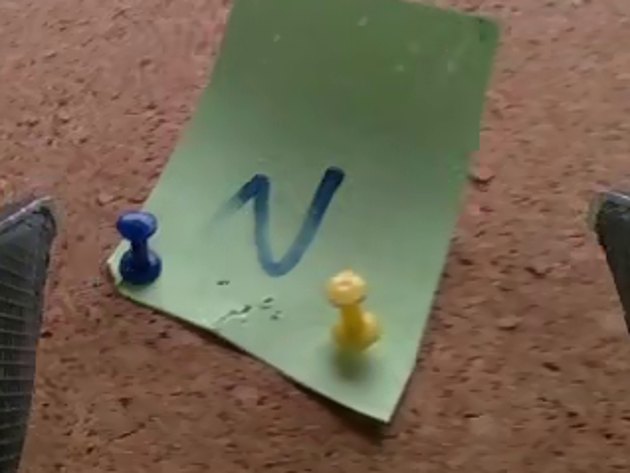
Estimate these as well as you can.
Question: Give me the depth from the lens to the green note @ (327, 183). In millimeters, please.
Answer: ~145 millimeters.

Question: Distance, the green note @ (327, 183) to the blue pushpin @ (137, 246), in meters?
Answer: ~0.038 meters.

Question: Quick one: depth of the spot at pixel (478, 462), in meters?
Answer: ~0.116 meters.

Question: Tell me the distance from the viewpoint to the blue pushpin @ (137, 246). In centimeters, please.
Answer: ~12.7 centimeters.

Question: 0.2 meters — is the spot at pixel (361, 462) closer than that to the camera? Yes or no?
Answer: Yes.

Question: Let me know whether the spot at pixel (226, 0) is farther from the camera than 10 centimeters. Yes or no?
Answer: Yes.

